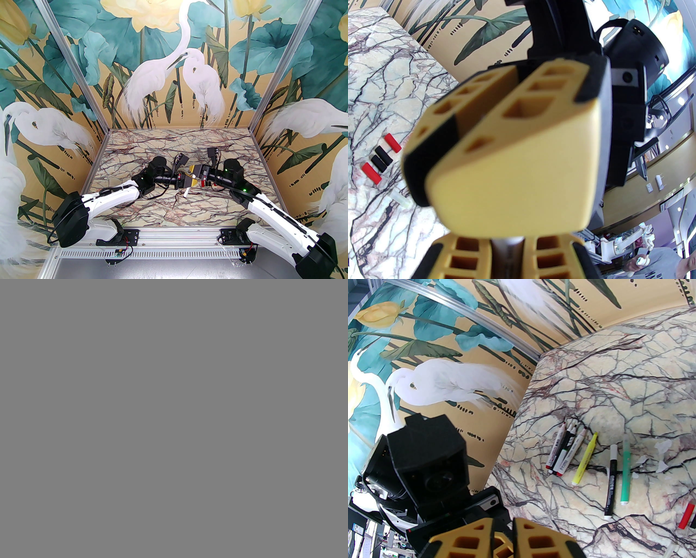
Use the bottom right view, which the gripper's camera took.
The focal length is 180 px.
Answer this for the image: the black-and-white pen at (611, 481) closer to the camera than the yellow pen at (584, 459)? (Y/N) Y.
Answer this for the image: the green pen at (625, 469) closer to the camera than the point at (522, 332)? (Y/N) Y.
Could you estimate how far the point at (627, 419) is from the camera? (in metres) That's 0.306 metres.
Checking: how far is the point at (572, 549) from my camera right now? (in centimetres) 5.0 centimetres from the camera.
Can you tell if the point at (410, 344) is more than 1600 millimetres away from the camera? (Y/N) N.
